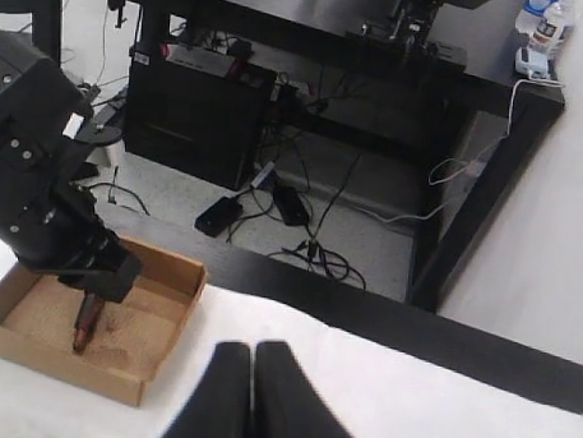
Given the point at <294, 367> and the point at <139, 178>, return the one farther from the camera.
the point at <139, 178>
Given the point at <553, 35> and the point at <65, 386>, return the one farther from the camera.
the point at <553, 35>
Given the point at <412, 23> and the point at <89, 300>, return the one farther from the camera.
the point at <412, 23>
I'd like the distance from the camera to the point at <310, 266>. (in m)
1.82 meters
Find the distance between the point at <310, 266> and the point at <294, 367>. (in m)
1.72 meters
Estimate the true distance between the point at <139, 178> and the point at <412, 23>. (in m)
1.02 meters
